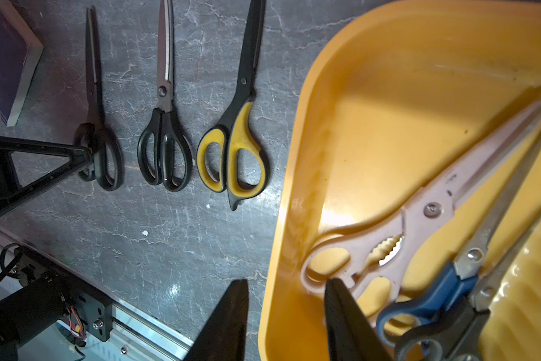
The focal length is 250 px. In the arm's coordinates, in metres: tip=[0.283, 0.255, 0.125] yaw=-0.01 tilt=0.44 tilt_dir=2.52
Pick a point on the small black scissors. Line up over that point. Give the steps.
Small black scissors: pixel (94, 136)
Where the gripper would land: (335, 194)
Offset right in the image ≈ -0.261 m
Offset up in the image ≈ 0.029 m
Image right, in the arm's axes = (cos(yaw), sin(yaw)) = (cos(-0.01), sin(-0.01)) = (1.000, -0.010)
Image up, in the arm's axes = (-sin(yaw), cos(yaw)) = (0.010, 1.000)
Move = offset right · image right + offset up · image up = -0.261 · (1.000, -0.010) + 0.029 · (0.010, 1.000) = (-0.261, 0.032) m
Goal = tip + move = (0.283, 0.255) + (-0.261, 0.032) = (0.022, 0.287) m
Distance to move = √((-0.261)² + 0.032²) = 0.263 m
Lined up to begin with (within 0.02 m)? 0.263 ≥ 0.02, so no
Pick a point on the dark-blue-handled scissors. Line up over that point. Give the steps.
Dark-blue-handled scissors: pixel (457, 278)
Where the gripper would land: (335, 194)
Offset right in the image ≈ 0.087 m
Offset up in the image ≈ -0.044 m
Image right, in the arm's axes = (cos(yaw), sin(yaw)) = (cos(-0.01), sin(-0.01)) = (1.000, -0.010)
Image up, in the arm's axes = (-sin(yaw), cos(yaw)) = (0.010, 1.000)
Move = offset right · image right + offset up · image up = 0.087 · (1.000, -0.010) + (-0.044) · (0.010, 1.000) = (0.087, -0.045) m
Goal = tip + move = (0.283, 0.255) + (0.087, -0.045) = (0.370, 0.210) m
Distance to move = √(0.087² + (-0.045)²) = 0.098 m
Lined up to begin with (within 0.02 m)? 0.098 ≥ 0.02, so no
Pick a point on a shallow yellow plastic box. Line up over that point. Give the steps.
Shallow yellow plastic box: pixel (413, 83)
Where the gripper would land: (335, 194)
Offset right in the image ≈ 0.046 m
Offset up in the image ≈ 0.079 m
Image right, in the arm's axes = (cos(yaw), sin(yaw)) = (cos(-0.01), sin(-0.01)) = (1.000, -0.010)
Image up, in the arm's axes = (-sin(yaw), cos(yaw)) = (0.010, 1.000)
Move = offset right · image right + offset up · image up = 0.046 · (1.000, -0.010) + 0.079 · (0.010, 1.000) = (0.047, 0.079) m
Goal = tip + move = (0.283, 0.255) + (0.047, 0.079) = (0.330, 0.334) m
Distance to move = √(0.047² + 0.079²) = 0.092 m
Lined up to begin with (within 0.02 m)? 0.092 ≥ 0.02, so no
